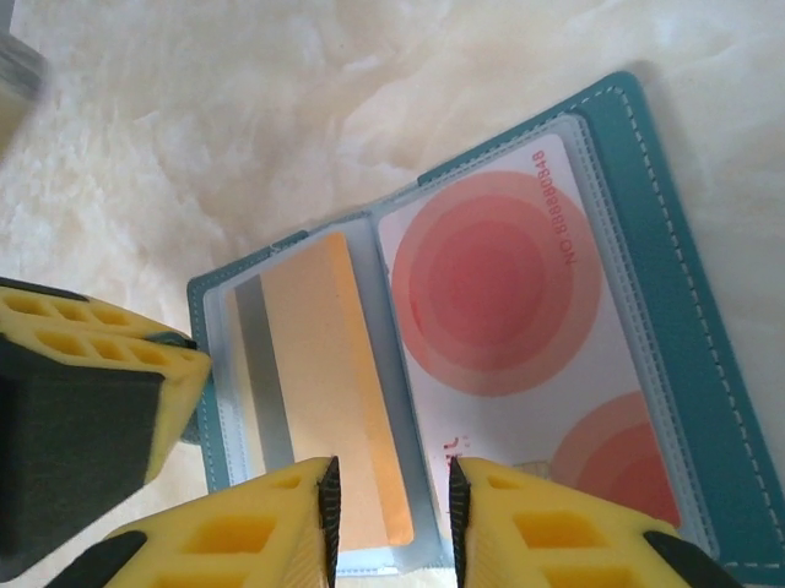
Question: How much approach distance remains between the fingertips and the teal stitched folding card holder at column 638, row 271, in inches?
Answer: 1.1 inches.

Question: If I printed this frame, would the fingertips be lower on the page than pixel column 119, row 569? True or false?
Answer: False.

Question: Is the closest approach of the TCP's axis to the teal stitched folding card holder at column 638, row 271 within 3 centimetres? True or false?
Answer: False.

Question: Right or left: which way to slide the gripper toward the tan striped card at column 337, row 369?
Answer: Left.

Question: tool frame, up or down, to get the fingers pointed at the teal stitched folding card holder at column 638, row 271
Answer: Up.

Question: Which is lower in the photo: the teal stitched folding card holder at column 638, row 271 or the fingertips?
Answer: The fingertips.

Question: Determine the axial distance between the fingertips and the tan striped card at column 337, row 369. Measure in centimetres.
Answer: 4.5 centimetres.

